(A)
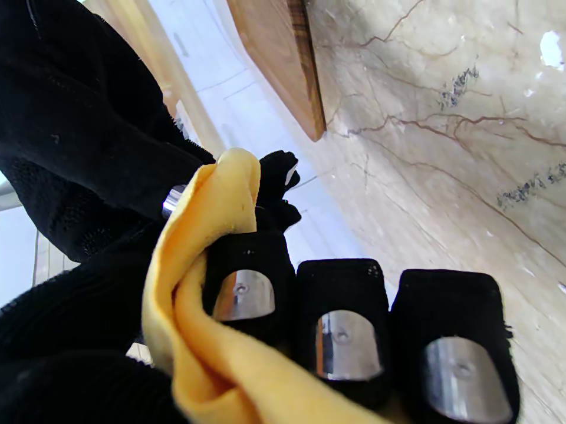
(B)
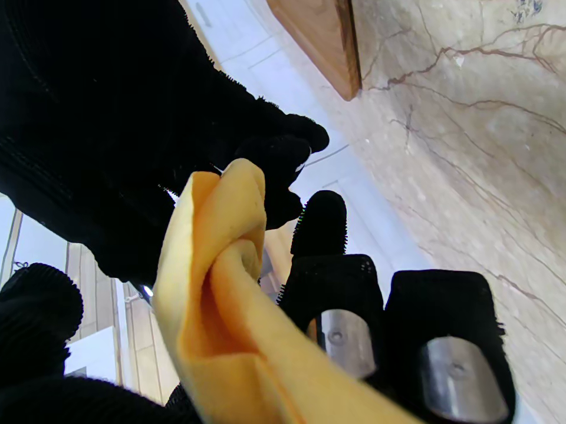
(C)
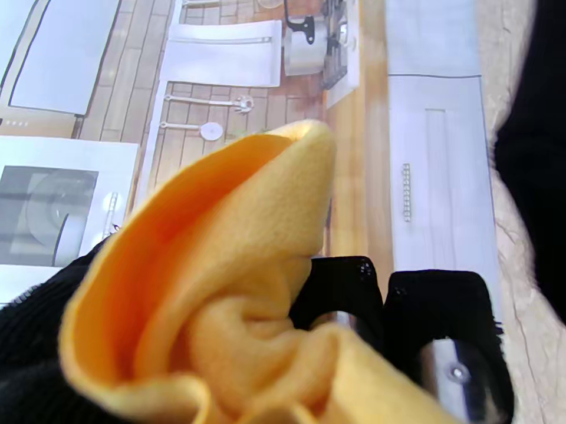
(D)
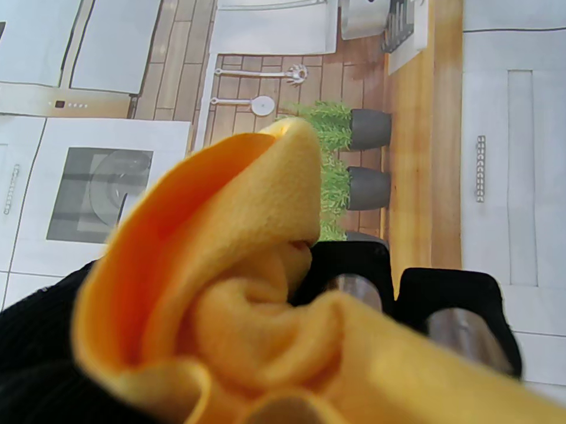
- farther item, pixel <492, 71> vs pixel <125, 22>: Pixel <125, 22>
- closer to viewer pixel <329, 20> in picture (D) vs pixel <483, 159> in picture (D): Pixel <483, 159> in picture (D)
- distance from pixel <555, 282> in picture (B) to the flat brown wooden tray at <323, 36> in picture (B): 30.3 cm
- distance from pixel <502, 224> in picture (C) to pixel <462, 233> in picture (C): 4.6 cm
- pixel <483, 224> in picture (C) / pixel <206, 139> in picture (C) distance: 37.8 cm
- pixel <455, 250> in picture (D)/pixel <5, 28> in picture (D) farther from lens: Pixel <5, 28> in picture (D)
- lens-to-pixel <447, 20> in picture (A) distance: 13.8 cm
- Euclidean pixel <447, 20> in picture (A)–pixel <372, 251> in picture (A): 33.6 cm
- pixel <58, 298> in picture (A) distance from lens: 5.6 cm
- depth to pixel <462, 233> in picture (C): 40.8 cm
